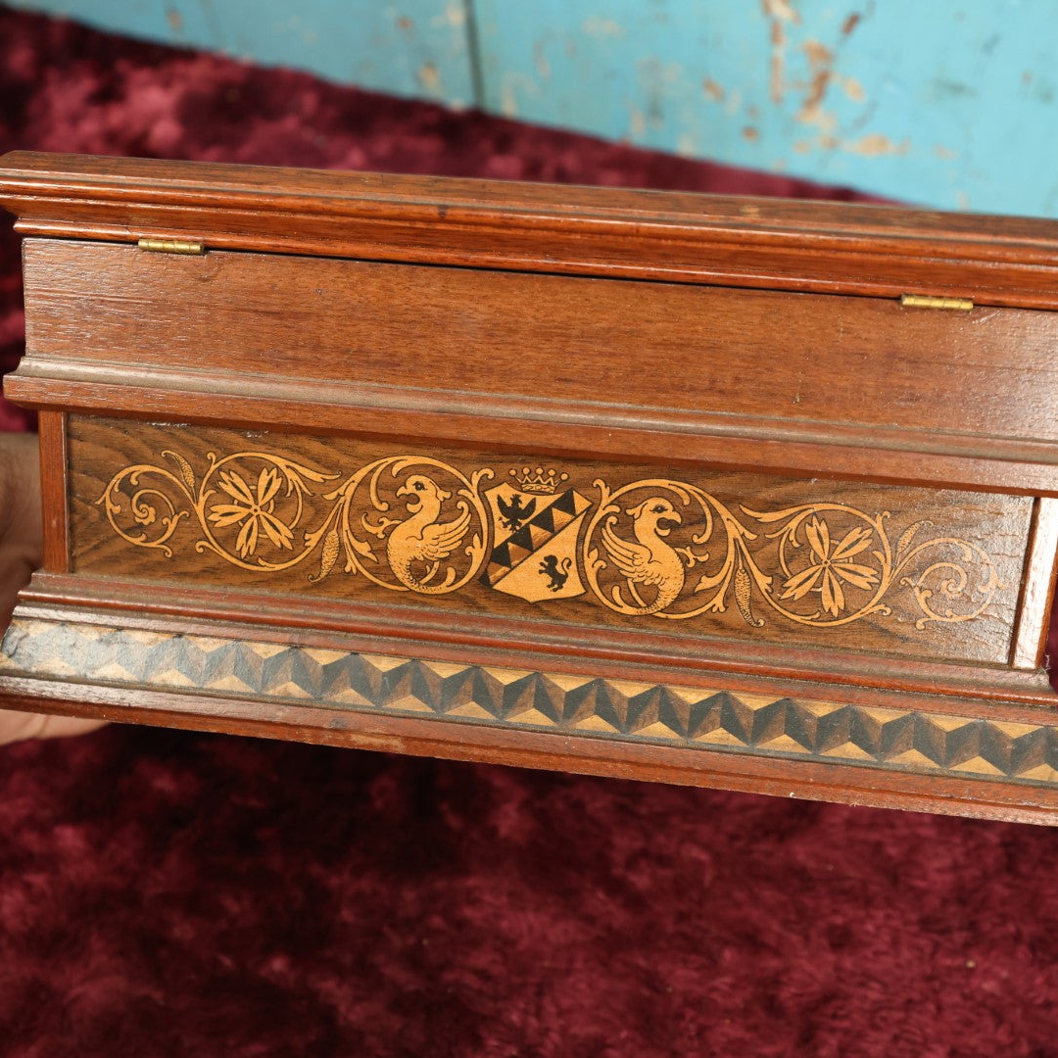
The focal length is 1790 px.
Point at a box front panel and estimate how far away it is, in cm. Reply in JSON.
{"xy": [554, 537], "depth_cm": 46.6}
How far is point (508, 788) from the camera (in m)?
0.556
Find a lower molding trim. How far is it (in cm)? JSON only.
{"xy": [539, 714], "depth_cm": 46.3}
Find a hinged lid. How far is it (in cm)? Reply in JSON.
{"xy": [577, 227], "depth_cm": 43.9}
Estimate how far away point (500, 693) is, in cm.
46.7
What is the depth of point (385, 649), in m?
0.472
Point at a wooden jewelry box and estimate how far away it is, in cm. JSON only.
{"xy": [561, 473], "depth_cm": 46.2}
